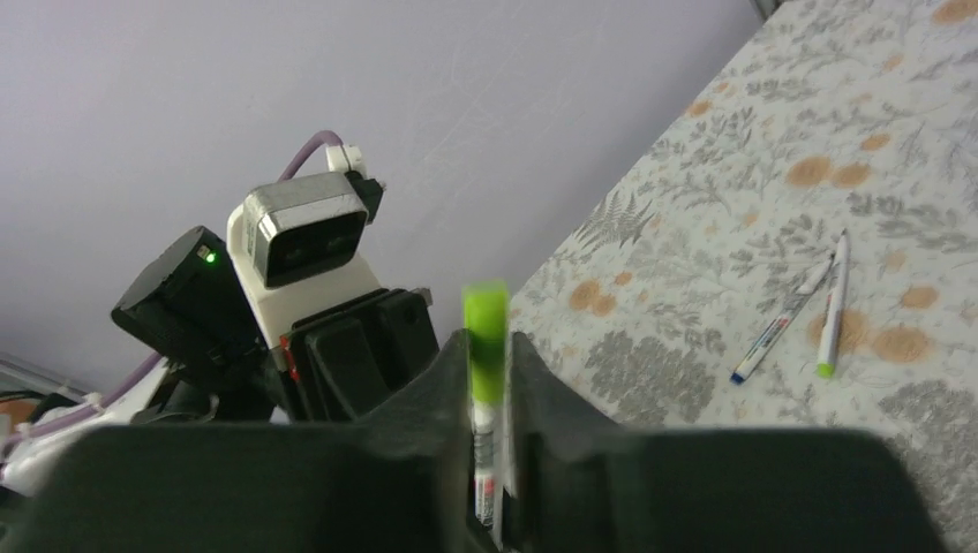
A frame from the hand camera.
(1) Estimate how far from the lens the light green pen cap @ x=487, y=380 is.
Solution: 14.1 centimetres
